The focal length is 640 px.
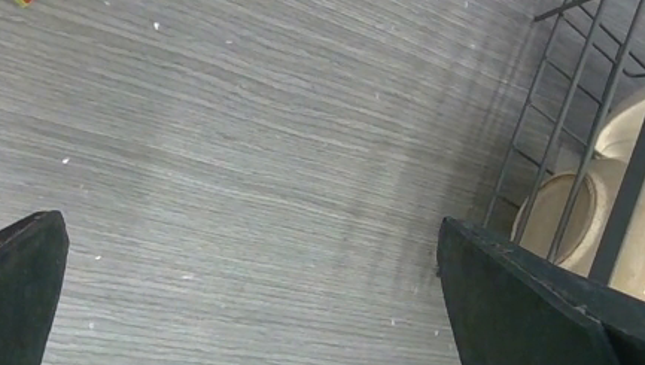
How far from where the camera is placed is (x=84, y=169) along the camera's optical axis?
27.3cm

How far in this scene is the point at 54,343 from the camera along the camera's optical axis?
272mm

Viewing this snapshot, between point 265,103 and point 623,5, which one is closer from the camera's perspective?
point 265,103

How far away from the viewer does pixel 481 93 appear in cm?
39.8

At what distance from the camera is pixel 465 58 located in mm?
388

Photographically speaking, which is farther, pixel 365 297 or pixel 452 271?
pixel 365 297

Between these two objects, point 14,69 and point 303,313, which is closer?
point 14,69

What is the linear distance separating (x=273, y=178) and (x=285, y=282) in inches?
2.14

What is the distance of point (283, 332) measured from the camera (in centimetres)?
33.6

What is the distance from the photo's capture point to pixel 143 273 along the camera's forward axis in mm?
292

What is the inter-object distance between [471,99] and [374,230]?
102 millimetres

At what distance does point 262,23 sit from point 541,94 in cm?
20.5

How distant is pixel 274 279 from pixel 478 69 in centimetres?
17.9

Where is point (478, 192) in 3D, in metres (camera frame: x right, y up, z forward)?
(0.094, -0.006, 0.404)

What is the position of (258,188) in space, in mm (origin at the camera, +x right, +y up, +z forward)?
(-33, -3, 320)

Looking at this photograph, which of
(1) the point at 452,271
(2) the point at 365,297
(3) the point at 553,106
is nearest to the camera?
(1) the point at 452,271

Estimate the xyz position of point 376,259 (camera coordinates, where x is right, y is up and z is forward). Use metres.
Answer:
(0.029, -0.042, 0.364)

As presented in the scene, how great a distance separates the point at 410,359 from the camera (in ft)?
1.261

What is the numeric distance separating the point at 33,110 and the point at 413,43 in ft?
0.685

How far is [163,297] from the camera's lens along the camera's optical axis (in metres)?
0.298

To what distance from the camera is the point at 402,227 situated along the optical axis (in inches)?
14.67

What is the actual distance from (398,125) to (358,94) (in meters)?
0.033

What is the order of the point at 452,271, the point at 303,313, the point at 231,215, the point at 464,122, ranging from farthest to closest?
the point at 464,122
the point at 303,313
the point at 231,215
the point at 452,271
